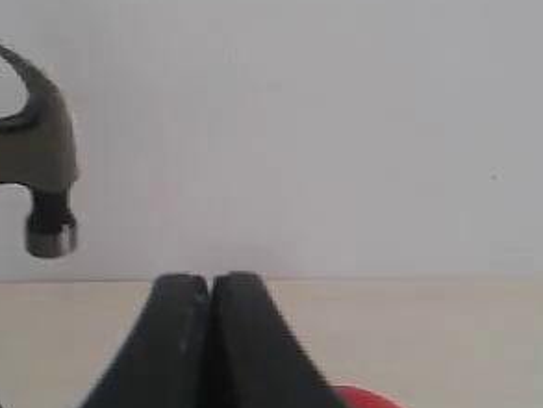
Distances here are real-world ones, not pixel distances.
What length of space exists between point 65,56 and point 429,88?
0.864 ft

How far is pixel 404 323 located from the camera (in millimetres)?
652

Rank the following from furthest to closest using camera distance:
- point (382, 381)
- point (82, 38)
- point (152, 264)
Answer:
point (152, 264) > point (82, 38) > point (382, 381)

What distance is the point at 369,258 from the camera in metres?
0.710

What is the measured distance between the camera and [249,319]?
0.104 metres

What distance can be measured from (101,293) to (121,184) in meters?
0.086

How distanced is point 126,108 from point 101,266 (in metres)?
0.135

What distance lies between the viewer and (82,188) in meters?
0.700

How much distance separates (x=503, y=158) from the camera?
0.669 m

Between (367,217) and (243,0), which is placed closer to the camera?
(243,0)

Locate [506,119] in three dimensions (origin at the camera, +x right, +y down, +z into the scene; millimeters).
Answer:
(165, -60, 657)

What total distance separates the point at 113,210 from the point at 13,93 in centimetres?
11.8

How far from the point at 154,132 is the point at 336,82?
140mm

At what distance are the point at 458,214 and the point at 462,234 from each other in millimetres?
17

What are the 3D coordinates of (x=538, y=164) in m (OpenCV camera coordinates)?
(0.189, -0.030, 0.670)

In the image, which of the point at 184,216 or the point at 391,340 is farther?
the point at 184,216

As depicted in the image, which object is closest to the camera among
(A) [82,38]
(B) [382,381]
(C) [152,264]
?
(B) [382,381]

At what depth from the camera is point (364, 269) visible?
71.4 centimetres

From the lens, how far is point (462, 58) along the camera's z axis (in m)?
0.640

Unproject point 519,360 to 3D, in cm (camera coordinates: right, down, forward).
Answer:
(15.4, 9.6, 60.6)

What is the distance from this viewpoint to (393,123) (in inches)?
26.10

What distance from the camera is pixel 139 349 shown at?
0.316 feet

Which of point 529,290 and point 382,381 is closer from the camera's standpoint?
point 382,381
